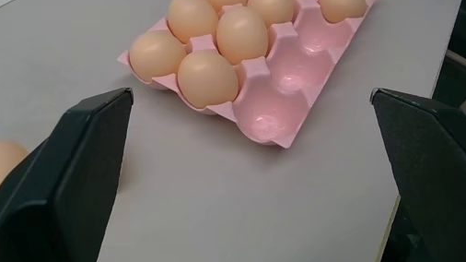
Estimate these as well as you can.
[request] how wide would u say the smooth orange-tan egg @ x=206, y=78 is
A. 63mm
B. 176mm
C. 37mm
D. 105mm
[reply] C
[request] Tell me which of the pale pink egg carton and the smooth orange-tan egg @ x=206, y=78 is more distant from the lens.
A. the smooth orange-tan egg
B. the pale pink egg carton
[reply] B
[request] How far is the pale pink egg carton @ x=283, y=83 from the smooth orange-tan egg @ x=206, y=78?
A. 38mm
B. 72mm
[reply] B
